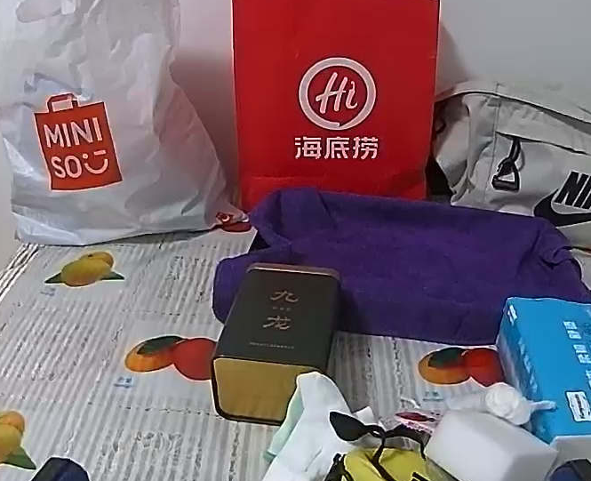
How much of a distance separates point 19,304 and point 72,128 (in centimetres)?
18.5

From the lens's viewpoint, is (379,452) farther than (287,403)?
No

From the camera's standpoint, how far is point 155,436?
0.367 metres

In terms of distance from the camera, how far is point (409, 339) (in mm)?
468

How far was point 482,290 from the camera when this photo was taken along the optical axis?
526mm

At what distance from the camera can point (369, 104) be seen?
1.985 ft

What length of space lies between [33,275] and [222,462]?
1.094 ft

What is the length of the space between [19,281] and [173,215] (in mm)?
188

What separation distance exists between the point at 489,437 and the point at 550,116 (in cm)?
45.8

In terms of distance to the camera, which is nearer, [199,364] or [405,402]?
[405,402]

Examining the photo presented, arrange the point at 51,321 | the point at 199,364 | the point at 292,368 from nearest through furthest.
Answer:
the point at 292,368 < the point at 199,364 < the point at 51,321

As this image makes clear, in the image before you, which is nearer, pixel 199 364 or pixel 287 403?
pixel 287 403

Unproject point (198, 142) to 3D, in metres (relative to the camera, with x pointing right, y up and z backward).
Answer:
(-0.108, 0.111, -0.602)

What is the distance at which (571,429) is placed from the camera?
30.1 centimetres

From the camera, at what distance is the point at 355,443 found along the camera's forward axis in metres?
0.309

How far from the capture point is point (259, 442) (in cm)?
36.7

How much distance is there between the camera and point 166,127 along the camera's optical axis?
546mm

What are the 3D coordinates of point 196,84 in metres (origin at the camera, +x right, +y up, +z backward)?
(-0.132, 0.210, -0.703)

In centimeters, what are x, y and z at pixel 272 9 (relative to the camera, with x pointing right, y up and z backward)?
(-2.7, 25.1, -55.4)

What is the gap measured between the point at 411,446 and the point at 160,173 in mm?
372

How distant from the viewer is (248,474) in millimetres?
341

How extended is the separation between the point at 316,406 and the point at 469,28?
0.575m

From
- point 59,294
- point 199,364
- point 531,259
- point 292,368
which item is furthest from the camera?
point 531,259
